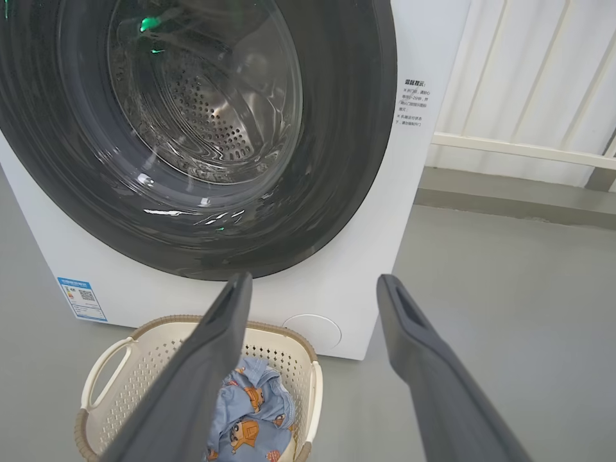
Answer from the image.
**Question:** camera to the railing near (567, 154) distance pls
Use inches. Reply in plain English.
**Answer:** The distance from the camera to the railing near (567, 154) is 44.3 inches.

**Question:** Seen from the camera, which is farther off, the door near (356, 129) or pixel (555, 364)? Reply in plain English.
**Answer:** When the door near (356, 129) and pixel (555, 364) are compared by camera distance, the farther is pixel (555, 364).

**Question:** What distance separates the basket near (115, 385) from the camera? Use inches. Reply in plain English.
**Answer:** Relative to the camera, the basket near (115, 385) sits at a depth of 16.1 inches.

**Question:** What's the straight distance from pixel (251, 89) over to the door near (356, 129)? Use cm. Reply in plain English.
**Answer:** In the real scene, pixel (251, 89) and the door near (356, 129) are separated by 15.7 centimeters, point to point.

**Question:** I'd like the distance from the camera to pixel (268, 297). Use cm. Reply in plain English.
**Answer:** In this image, the depth of pixel (268, 297) is roughly 51.0 centimeters.

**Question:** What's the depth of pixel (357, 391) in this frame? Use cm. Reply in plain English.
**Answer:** Along the camera's viewing axis, pixel (357, 391) is 55.1 centimeters out.

